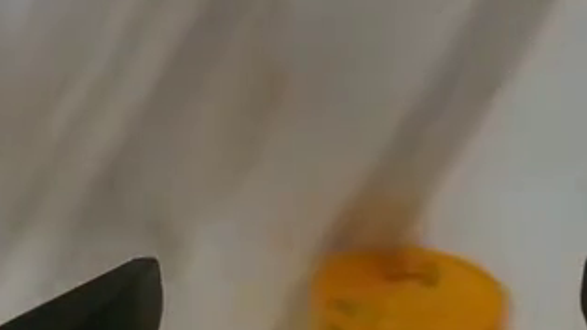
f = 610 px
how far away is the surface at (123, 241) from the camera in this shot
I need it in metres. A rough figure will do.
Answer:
approximately 0.13 m
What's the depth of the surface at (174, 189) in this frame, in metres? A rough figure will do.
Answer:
approximately 0.13 m
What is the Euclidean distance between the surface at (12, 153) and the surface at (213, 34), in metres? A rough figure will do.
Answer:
approximately 0.05 m
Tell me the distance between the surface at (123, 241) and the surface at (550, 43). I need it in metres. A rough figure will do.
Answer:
approximately 0.11 m
